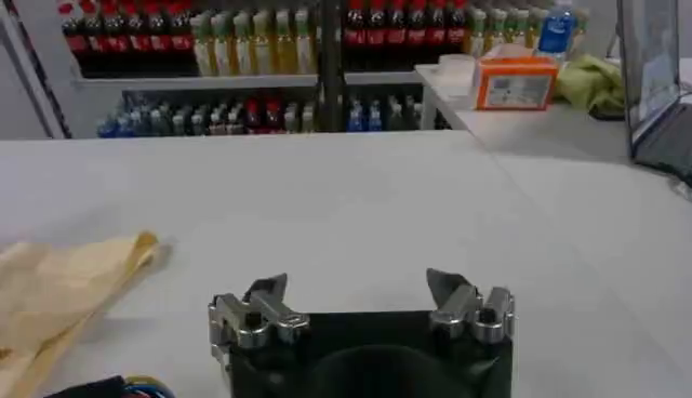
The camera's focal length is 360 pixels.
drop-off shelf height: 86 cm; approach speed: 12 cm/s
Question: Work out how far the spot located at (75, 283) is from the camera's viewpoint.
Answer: 32.7 cm

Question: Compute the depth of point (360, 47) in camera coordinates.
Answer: 126.5 cm

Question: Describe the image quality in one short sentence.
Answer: The image is evenly lit but a little soft and low in detail.

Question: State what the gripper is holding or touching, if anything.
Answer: The gripper's jaws are open and aren't holding anything.

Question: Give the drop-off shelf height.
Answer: 86 cm

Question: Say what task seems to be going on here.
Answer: The task isn't clear, but the open gripper is over a mostly bare white table with a piece of cloth on it.

